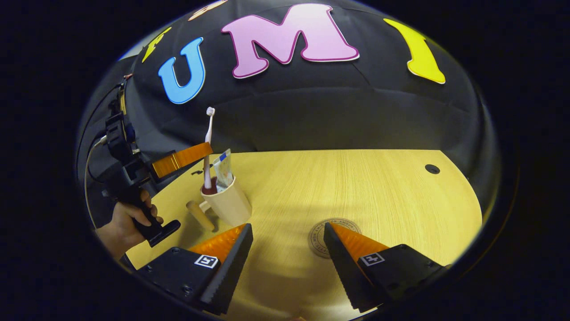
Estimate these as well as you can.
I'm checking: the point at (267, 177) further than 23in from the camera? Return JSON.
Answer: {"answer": false}
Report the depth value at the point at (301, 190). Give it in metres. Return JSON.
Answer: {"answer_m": 0.333}
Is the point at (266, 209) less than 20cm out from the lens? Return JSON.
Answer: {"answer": false}
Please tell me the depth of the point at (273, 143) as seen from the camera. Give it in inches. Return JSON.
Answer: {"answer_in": 21.5}
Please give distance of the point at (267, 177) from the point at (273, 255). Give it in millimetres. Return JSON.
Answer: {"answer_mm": 268}
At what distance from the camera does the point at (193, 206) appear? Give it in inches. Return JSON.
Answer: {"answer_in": 8.0}
